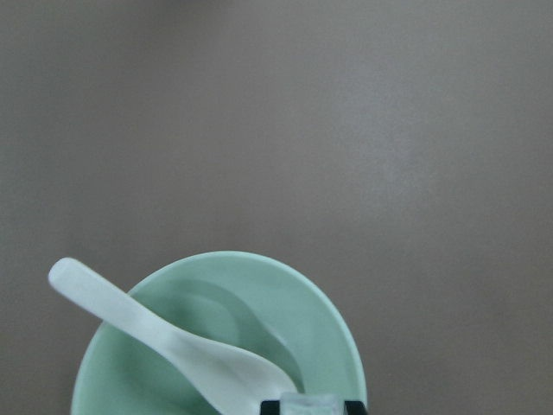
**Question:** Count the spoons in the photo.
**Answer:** There is one spoon.

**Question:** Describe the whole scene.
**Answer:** A pale green bowl sits on a plain grey-brown surface, with a white spoon resting in it and its handle sticking out over the rim to the left. At the bottom edge, a pale, whitish object is between two small dark tips, which look like the gripper's. The rest of the surface is mostly empty.

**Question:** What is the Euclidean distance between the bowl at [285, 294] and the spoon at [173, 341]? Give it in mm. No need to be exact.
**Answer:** 63

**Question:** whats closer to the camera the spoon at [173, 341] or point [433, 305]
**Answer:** spoon at [173, 341]

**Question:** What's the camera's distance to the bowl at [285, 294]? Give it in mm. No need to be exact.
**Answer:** 216

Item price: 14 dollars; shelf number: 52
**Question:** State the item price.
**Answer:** 14 dollars

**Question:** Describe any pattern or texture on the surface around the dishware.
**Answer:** The surface is a plain grey-brown with no obvious pattern.

